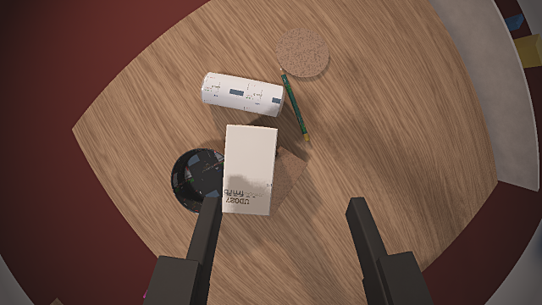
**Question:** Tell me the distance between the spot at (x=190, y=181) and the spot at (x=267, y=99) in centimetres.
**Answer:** 20.7

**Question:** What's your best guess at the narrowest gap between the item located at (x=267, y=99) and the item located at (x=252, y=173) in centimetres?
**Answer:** 2.0

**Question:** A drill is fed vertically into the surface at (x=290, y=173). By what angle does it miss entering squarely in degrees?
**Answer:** 0

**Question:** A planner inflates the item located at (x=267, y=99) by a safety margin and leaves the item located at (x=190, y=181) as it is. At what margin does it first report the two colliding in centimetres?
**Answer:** 7.3

